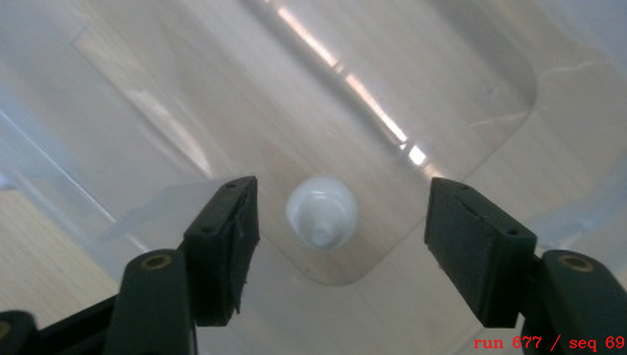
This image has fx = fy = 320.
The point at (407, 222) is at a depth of 185mm.
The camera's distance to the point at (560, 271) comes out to 63mm.
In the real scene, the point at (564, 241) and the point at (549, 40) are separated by 114mm, point to point.
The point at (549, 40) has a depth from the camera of 175mm.
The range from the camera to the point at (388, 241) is 186mm.
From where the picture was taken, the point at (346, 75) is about 179mm away.
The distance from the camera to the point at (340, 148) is 182mm.
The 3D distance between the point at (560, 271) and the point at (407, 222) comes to 122mm.
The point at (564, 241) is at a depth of 184mm.
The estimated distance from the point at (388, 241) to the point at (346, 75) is 97mm.
